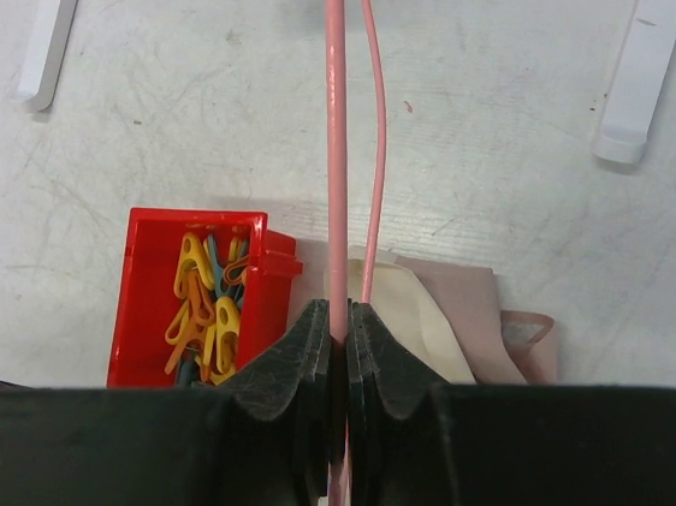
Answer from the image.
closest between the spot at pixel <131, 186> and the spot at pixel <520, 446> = the spot at pixel <520, 446>
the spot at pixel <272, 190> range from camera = 419 millimetres
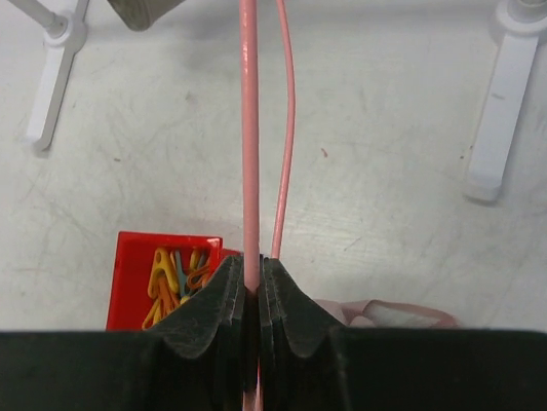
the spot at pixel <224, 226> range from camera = 467 millimetres
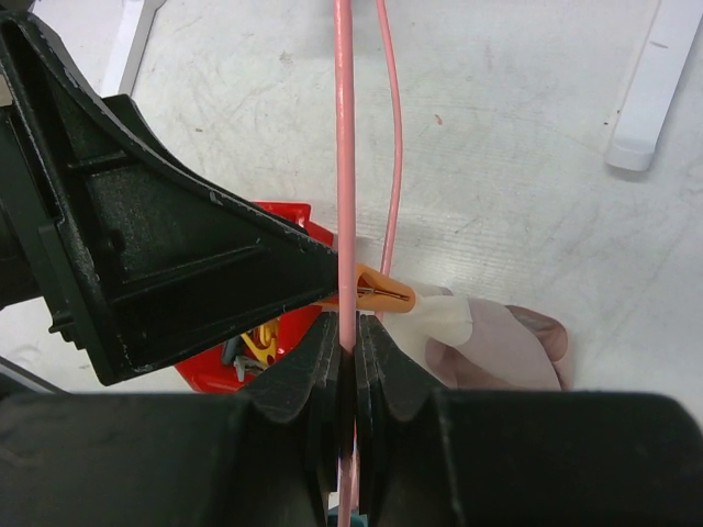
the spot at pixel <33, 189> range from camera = 127 millimetres
